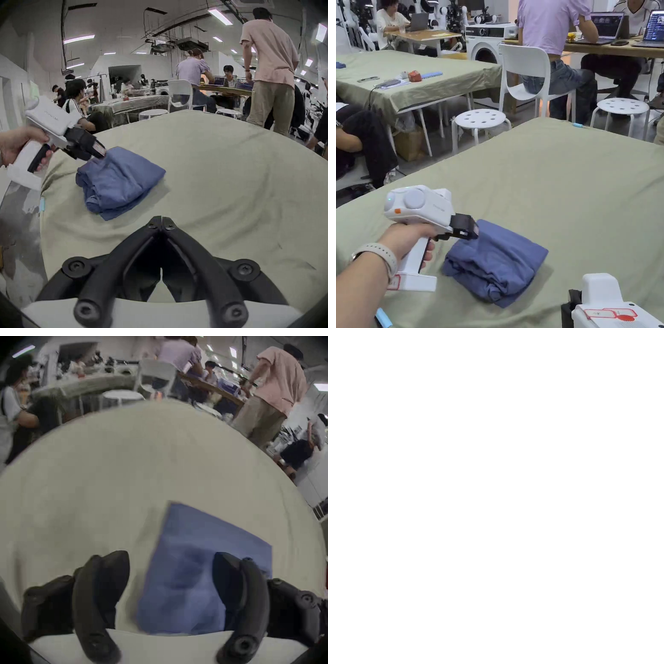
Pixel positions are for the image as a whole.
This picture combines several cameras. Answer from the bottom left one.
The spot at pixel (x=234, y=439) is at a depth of 49.0 cm.
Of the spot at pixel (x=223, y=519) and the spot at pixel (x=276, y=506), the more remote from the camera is the spot at pixel (x=276, y=506).
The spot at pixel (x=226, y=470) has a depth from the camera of 30.4 cm.
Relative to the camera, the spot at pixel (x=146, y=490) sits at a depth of 20.4 cm.
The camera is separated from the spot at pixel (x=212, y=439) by 40.1 cm.
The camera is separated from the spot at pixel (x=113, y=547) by 14.2 cm.
